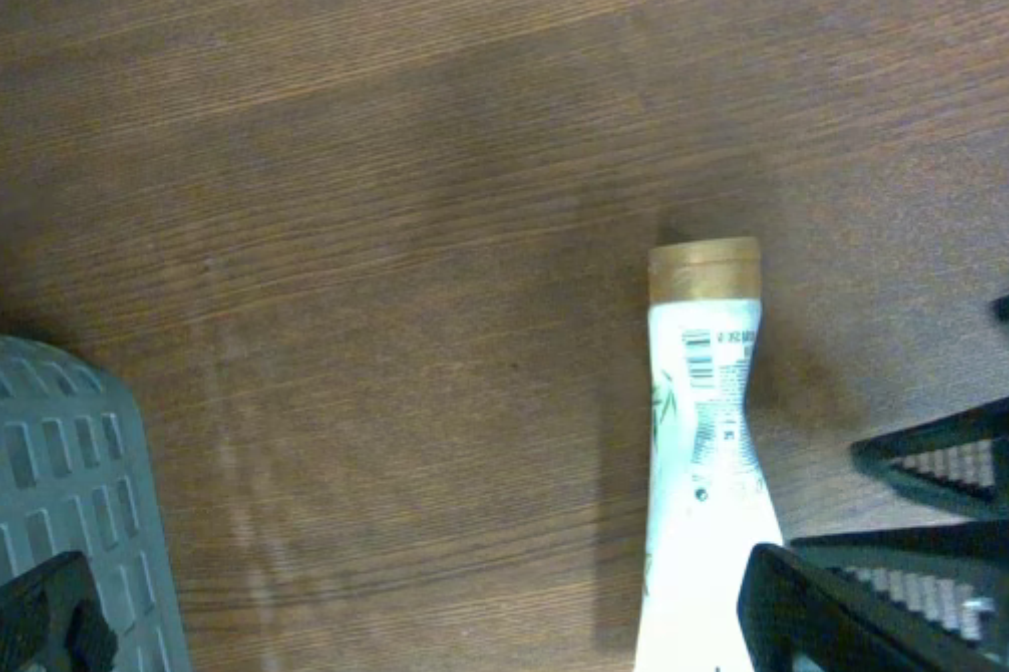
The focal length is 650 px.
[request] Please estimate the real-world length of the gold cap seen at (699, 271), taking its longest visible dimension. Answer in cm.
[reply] 4.8 centimetres
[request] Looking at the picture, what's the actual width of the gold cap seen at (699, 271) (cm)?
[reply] 2.6 centimetres
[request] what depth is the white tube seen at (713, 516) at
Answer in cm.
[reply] 29.7 centimetres
